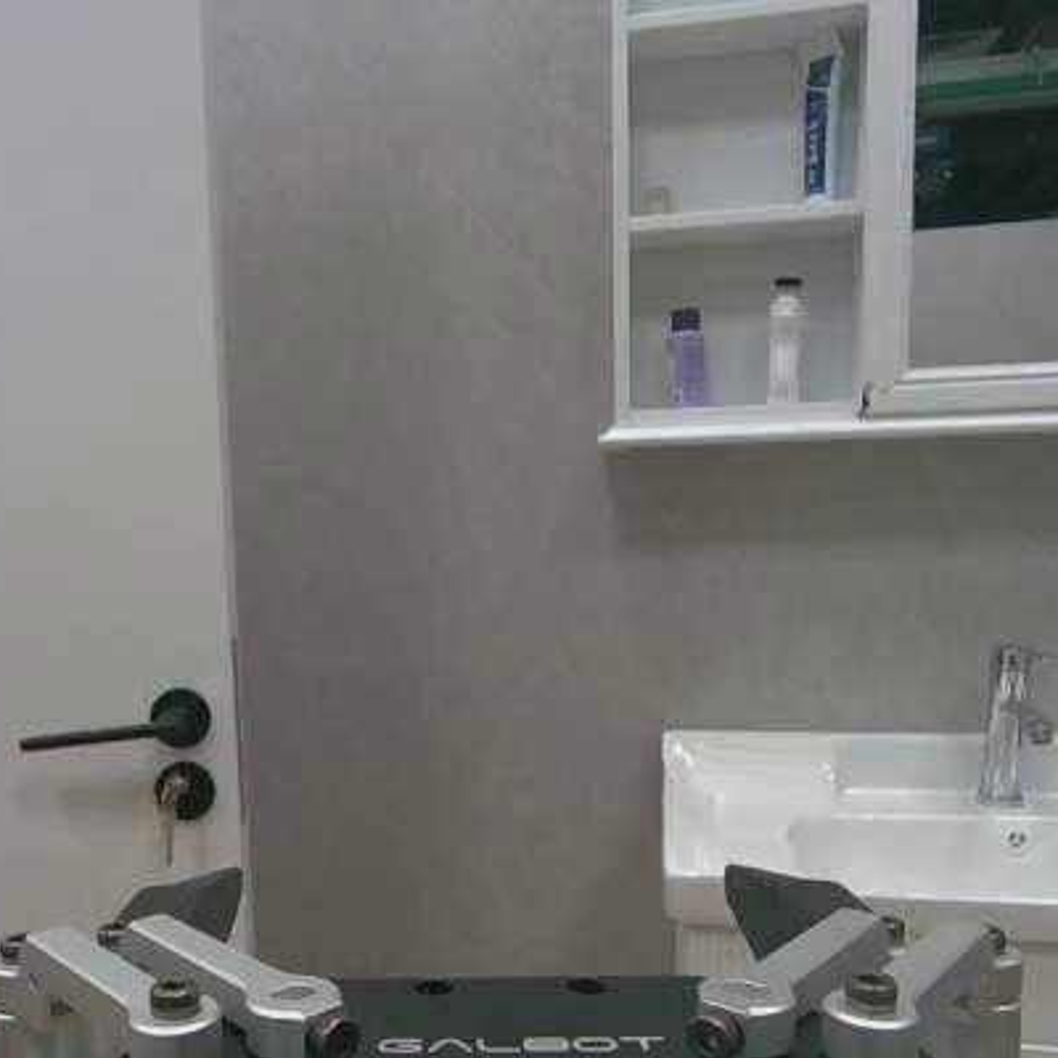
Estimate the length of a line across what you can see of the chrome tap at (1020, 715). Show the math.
Real size ≈ 18.3 cm
Opposite edges: (1012, 805), (1026, 649)
Apparent size = √((1026 - 1012)² + (805 - 649)²) = 157 px
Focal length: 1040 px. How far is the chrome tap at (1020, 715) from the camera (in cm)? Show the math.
Distance = focal length × real size / apparent size = 1040 × 18.3 / 157 = 121.2 cm
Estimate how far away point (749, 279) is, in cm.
124.4
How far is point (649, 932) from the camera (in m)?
1.378
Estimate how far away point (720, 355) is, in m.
1.261
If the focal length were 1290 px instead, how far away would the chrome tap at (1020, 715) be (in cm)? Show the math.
Distance = focal length × real size / apparent size = 1290 × 18.3 / 157 = 150.4 cm
